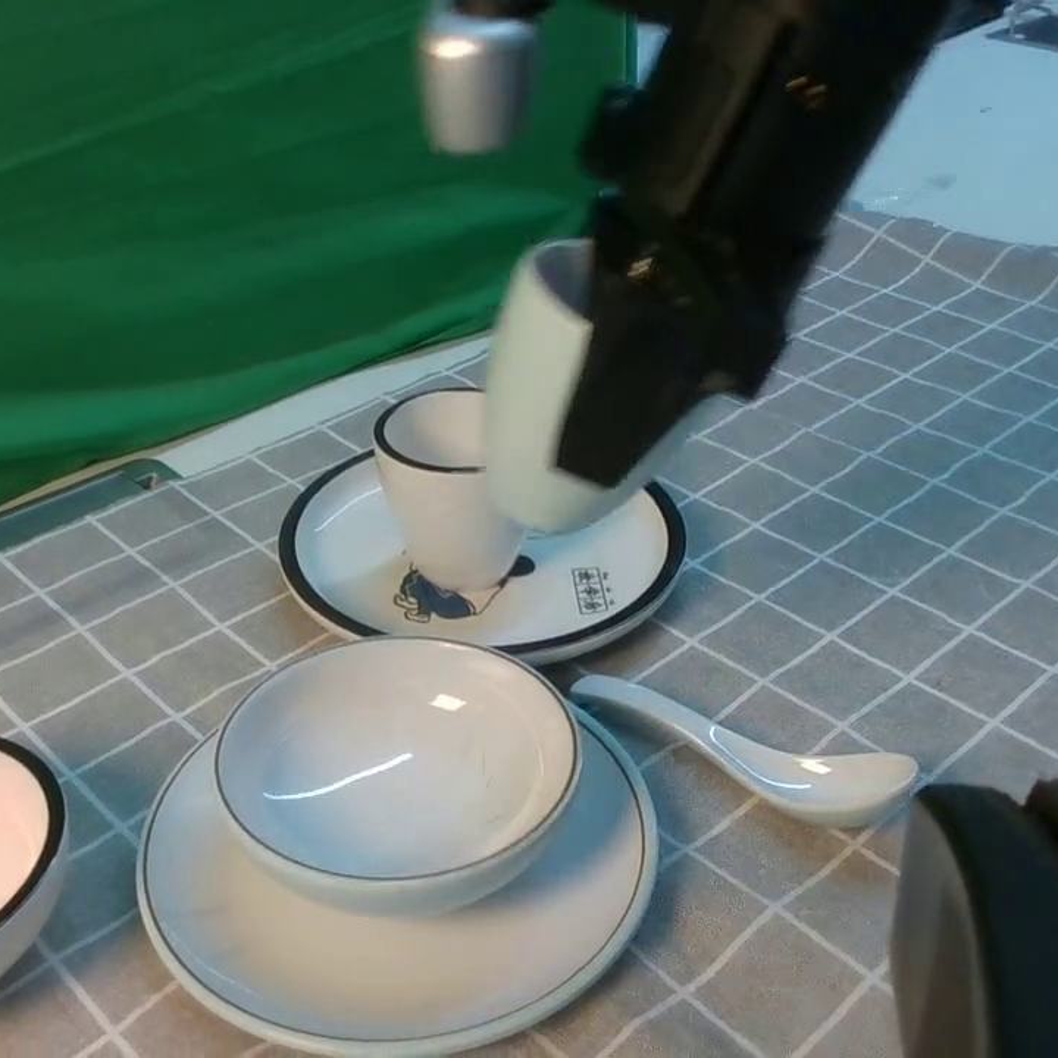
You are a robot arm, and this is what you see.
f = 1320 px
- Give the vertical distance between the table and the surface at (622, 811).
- About 0.7 inches
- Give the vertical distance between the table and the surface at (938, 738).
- About 0.0 inches
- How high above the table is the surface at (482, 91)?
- About 11.0 inches
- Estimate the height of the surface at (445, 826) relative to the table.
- About 0.9 inches
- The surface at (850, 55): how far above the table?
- About 11.2 inches
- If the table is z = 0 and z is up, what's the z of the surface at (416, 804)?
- About 0.7 inches
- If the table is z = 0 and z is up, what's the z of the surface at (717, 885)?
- About 0.0 inches
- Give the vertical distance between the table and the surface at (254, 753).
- About 1.7 inches
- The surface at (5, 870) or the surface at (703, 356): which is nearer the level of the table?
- The surface at (5, 870)
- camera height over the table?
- About 14.5 inches
